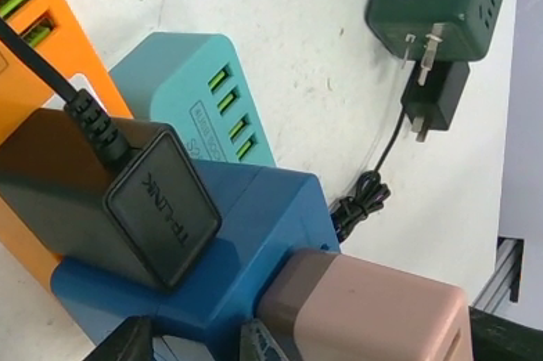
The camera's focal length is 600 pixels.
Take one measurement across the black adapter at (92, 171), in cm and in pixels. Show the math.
Actual size ~ 5.6 cm
Endpoints: (33, 112), (190, 269)
Size in the image = sqrt((190 - 33)**2 + (269 - 112)**2) = 222 px
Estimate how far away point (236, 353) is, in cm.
14.6
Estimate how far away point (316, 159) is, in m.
0.33
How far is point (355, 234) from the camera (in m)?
0.39
